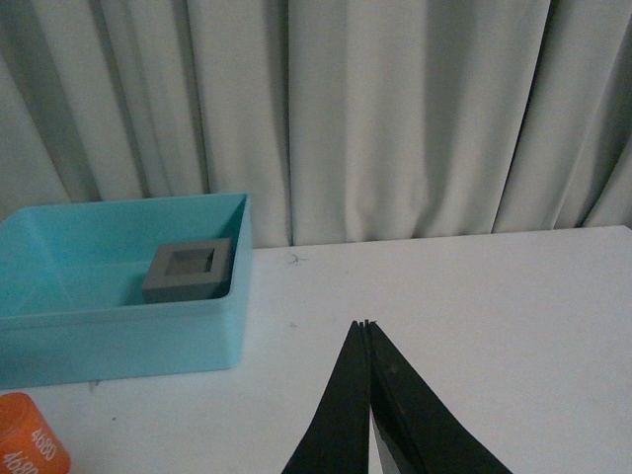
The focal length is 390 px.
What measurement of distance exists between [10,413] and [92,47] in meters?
0.385

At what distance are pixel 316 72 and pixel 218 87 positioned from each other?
0.118m

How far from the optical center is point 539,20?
444mm

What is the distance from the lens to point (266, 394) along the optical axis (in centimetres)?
39.0

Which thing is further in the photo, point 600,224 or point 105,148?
point 600,224

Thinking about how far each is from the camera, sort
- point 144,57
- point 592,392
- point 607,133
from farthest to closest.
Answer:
point 607,133 > point 144,57 > point 592,392

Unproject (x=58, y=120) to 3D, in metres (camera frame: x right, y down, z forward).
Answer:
(-0.333, -0.156, 0.503)

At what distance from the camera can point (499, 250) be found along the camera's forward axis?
0.589 m

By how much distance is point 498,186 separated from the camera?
575 mm

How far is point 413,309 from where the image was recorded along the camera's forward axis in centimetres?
48.8

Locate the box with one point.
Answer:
(119, 337)

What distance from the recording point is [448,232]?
625 millimetres

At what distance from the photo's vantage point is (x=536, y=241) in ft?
1.988

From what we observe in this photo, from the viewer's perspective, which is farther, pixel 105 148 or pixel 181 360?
pixel 105 148

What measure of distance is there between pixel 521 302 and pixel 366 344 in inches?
18.80

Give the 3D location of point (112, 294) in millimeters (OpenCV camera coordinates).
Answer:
(-278, 72, 531)

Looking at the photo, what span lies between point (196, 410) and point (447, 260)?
15.28 inches

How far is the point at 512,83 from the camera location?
0.485 meters
